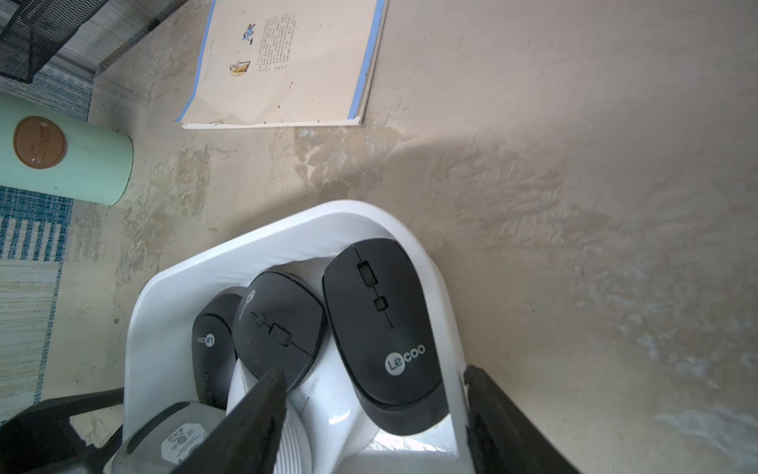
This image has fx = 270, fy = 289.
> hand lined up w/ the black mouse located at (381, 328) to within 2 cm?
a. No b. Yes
b
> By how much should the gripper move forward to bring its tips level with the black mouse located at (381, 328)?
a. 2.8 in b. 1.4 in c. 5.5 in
b
